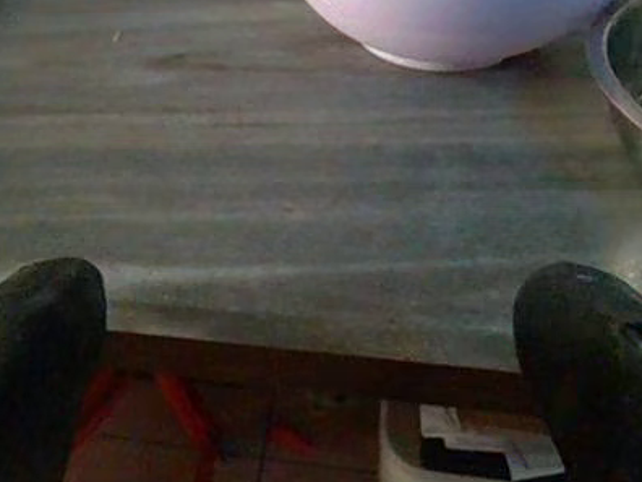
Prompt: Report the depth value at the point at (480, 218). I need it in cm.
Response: 18.2 cm

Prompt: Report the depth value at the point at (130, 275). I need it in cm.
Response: 16.6 cm

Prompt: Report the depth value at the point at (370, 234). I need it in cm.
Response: 17.7 cm

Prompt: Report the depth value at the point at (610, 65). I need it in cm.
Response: 20.1 cm

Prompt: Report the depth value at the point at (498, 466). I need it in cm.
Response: 65.7 cm

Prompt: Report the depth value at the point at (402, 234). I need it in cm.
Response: 17.7 cm

